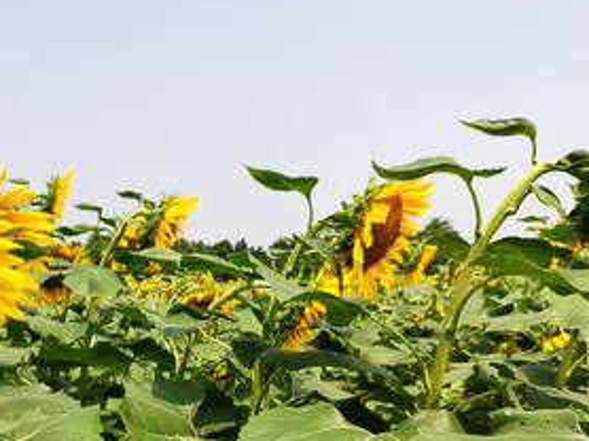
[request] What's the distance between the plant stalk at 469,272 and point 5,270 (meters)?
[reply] Looks like 0.596 meters.
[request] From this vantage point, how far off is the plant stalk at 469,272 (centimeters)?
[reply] I'd estimate 106.6 centimeters.
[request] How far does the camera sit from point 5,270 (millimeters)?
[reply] 1022 millimeters, roughly.
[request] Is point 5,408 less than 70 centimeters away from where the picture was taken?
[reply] no
